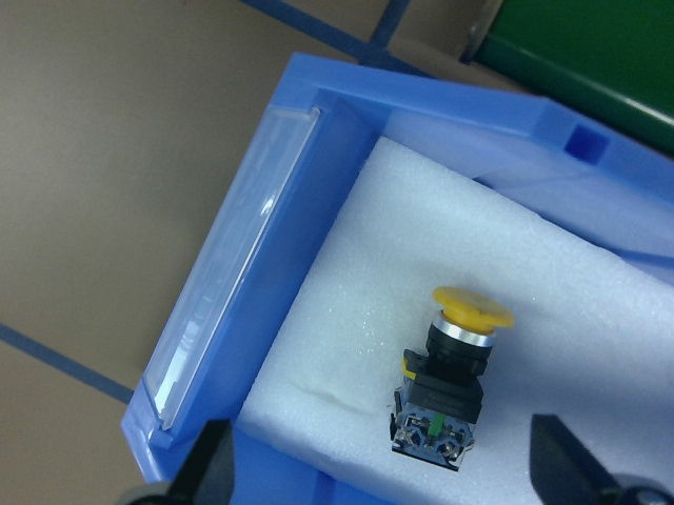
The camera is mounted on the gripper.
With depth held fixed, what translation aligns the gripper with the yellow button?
Right: 4.3 cm, then up: 2.7 cm

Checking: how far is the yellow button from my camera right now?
21.3 cm

